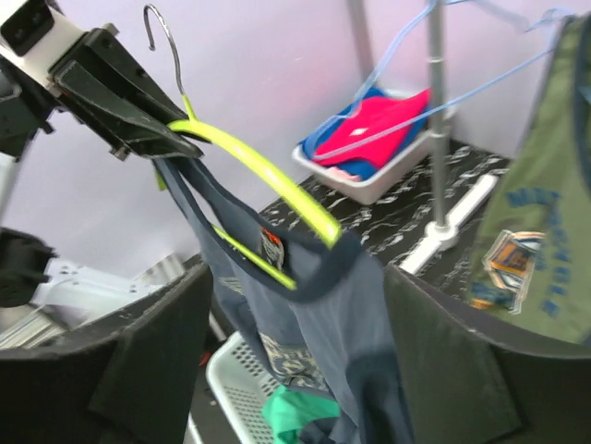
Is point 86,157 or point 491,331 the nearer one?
point 491,331

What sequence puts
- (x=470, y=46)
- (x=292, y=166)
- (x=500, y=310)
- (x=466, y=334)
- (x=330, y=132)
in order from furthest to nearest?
1. (x=292, y=166)
2. (x=330, y=132)
3. (x=470, y=46)
4. (x=500, y=310)
5. (x=466, y=334)

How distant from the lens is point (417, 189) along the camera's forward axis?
854 millimetres

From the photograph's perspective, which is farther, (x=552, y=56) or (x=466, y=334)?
(x=552, y=56)

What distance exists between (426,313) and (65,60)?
323 millimetres

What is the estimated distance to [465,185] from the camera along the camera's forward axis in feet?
2.674

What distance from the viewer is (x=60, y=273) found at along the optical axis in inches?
20.81

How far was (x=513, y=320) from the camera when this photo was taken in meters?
0.482

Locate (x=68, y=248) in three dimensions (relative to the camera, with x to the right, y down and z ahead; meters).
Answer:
(-0.521, 0.051, 0.810)

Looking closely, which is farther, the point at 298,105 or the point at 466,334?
the point at 298,105

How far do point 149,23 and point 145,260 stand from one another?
1.792ft

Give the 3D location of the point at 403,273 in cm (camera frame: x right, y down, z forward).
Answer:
(3.7, 1.7, 12.8)

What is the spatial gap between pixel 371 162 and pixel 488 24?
0.334 meters

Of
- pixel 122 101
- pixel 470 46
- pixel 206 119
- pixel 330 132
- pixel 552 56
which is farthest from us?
pixel 330 132

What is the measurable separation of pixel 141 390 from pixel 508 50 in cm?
82.4

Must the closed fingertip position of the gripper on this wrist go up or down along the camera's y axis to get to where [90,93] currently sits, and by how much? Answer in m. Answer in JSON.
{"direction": "up", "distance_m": 0.125}

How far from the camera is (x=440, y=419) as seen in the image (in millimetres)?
90

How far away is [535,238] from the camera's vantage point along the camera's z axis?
0.516m

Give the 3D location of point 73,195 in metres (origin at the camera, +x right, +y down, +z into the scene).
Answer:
(-0.482, -0.065, 0.765)

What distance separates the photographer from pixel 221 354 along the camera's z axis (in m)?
0.590

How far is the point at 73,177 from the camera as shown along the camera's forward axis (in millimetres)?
747

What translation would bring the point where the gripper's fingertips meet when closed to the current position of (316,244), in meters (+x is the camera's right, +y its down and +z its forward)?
(0.013, -0.007, 0.088)

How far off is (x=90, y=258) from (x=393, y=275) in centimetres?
89.2

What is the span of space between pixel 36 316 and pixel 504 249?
1.113 metres

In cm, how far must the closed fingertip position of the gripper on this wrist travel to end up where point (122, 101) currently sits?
24.2

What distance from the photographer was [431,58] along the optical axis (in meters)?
0.478

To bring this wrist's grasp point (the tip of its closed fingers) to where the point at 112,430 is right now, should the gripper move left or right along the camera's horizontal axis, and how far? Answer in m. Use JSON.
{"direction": "left", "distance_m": 0.036}
